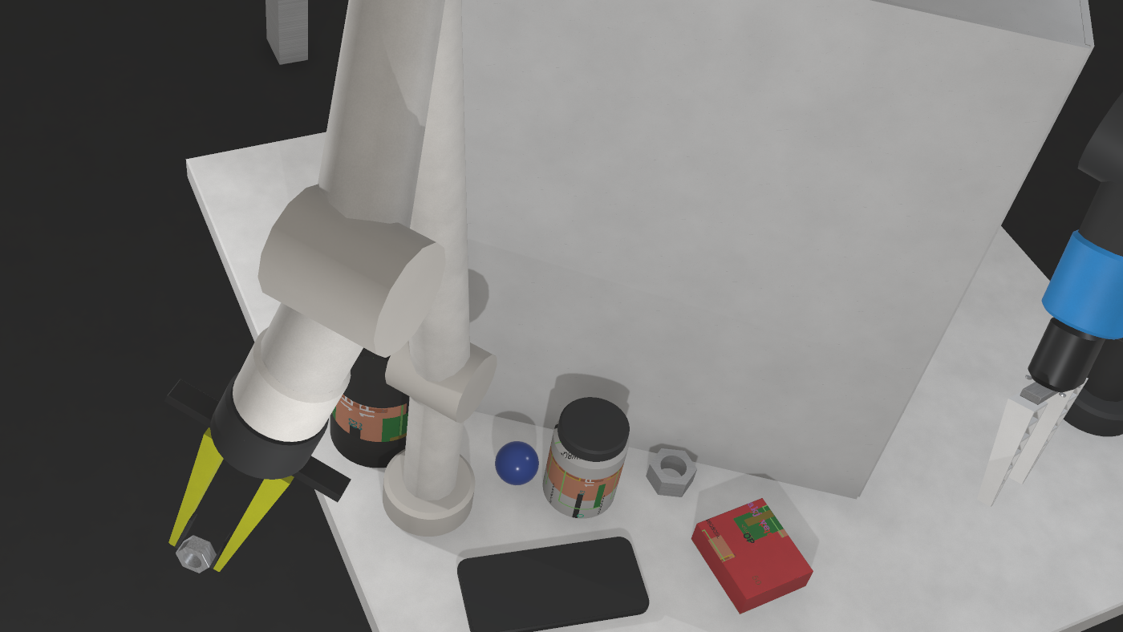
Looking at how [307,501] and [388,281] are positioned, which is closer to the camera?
[388,281]

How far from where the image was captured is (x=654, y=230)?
1087 mm

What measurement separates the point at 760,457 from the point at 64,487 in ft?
3.965

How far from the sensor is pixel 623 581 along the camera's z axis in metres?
1.186

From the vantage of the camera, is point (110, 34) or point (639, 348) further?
point (110, 34)

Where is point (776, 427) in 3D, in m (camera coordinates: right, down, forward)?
(0.193, 0.100, 1.234)

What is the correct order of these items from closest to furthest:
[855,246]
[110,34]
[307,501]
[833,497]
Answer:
[855,246], [833,497], [307,501], [110,34]

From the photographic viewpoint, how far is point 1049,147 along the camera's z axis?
2901mm

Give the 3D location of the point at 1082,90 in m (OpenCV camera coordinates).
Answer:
(1.159, -0.502, 3.053)

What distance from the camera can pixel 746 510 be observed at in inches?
48.43

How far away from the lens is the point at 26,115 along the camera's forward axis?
8.376 ft

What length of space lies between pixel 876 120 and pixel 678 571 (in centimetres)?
45.1

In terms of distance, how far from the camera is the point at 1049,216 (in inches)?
108.34

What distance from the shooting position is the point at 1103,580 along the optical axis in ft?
4.148

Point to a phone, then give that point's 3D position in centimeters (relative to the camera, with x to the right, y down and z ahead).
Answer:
(553, 586), at (-0.7, 23.2, 117.4)

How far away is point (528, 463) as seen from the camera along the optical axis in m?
1.223

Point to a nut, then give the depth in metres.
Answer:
(196,554), 0.820 metres

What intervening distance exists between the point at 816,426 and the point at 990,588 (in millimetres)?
219

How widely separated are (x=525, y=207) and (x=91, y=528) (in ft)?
3.894
